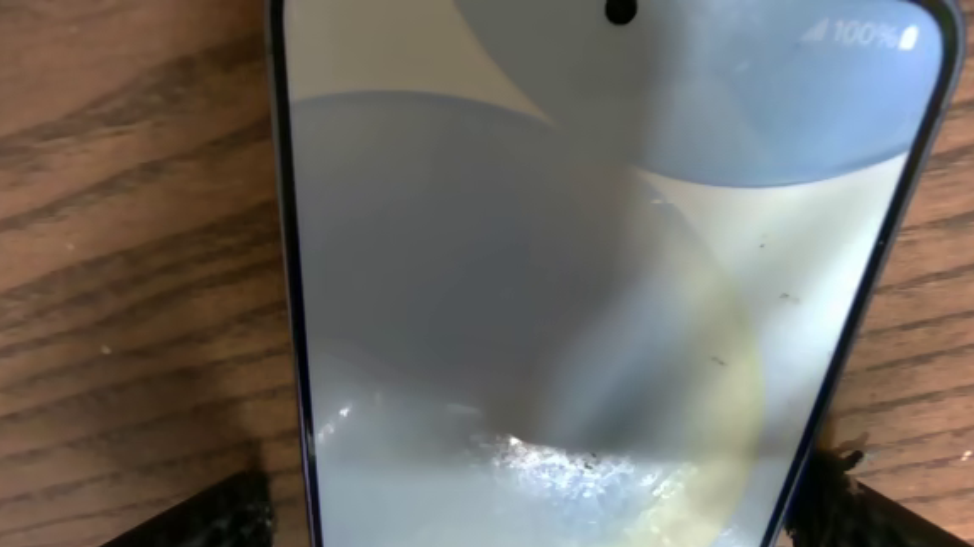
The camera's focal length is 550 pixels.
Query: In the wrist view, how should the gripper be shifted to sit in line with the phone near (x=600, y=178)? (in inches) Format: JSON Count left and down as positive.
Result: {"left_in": -0.4, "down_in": -2.2}
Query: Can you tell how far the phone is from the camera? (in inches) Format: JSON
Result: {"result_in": 2.6}
